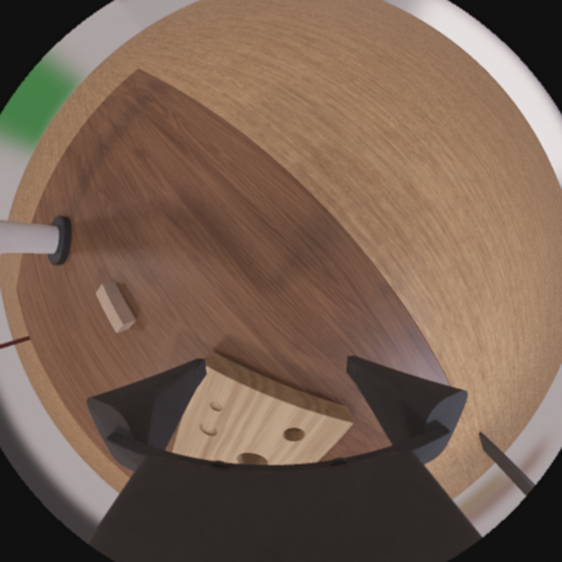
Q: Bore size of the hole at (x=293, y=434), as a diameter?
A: 0.024 m.
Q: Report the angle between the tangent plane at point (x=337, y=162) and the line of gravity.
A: 90 deg.
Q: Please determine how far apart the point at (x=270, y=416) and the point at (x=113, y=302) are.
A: 0.220 m.
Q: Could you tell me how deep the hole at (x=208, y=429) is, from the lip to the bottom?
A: 0.004 m.
